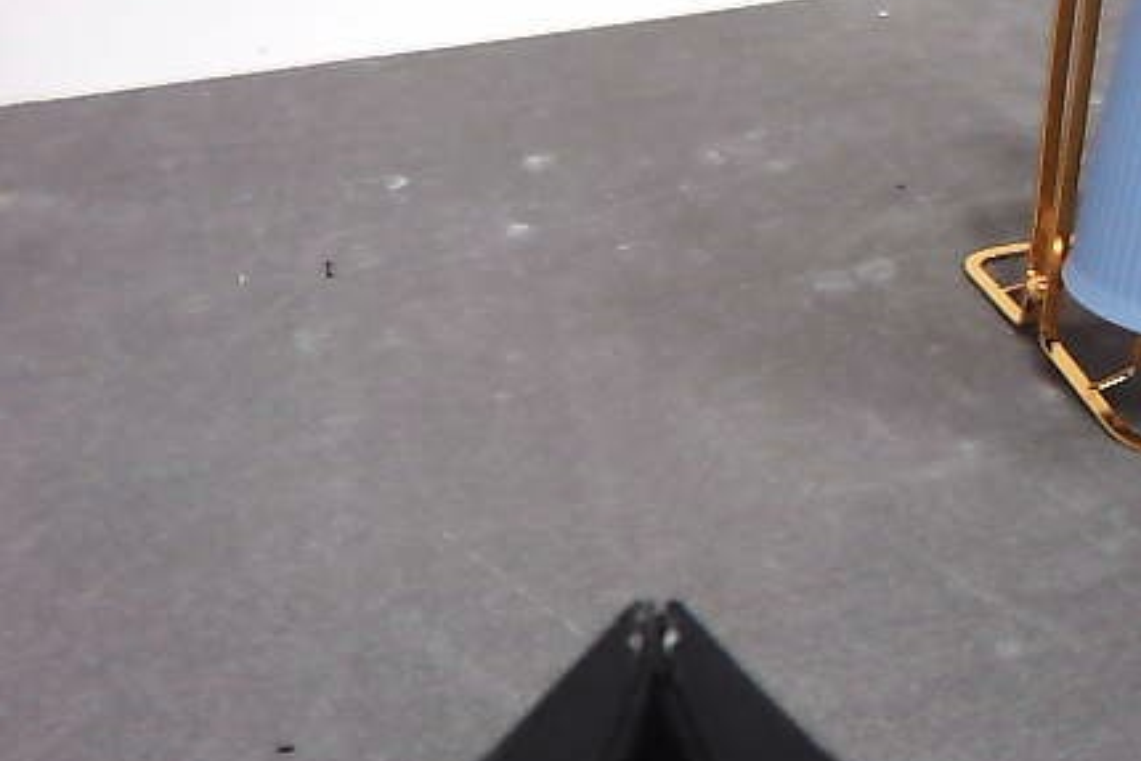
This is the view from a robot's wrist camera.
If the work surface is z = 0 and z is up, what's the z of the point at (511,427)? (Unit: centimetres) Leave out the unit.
0
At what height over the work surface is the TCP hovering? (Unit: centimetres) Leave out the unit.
12
